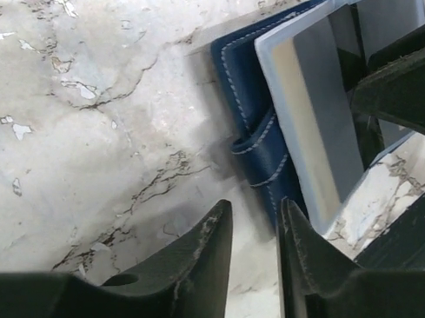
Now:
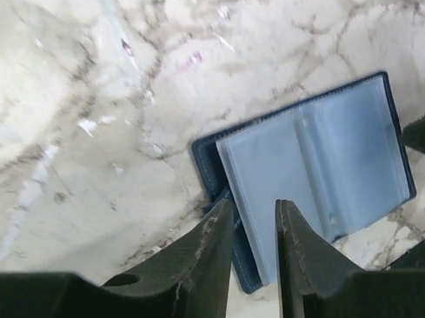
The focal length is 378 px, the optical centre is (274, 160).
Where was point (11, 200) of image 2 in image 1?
out of view
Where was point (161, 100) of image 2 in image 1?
[83, 7]
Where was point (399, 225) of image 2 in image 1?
[400, 180]
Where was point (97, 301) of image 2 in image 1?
on the gripper
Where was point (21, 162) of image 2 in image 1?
out of view
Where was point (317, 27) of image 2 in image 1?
out of view
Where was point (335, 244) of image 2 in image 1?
[334, 210]
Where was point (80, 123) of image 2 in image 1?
out of view
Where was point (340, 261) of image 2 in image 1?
on the gripper
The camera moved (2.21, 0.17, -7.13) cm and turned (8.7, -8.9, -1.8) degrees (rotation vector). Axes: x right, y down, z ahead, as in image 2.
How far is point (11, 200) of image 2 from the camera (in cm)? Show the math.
In image 1: out of view, so can't triangulate
Depth by eye: about 17.6 cm
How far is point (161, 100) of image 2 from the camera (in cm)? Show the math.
In image 1: (83, 7)
Lens distortion: small
Without the rotation = (83, 7) rotated by (-8.7, 8.9, 1.8) degrees = (162, 73)
Disparity in y = 73 - 100 = -27 px
Pixels from centre = 73 - 160 = -87 px
Depth = (focal length * move down - pixels from centre * move ahead) / disparity = (378 * 0.17 - (-87) * (-7.13)) / (-27) = (64.26 - 620.31) / (-27) = -556.05 / (-27) = 20.6 cm
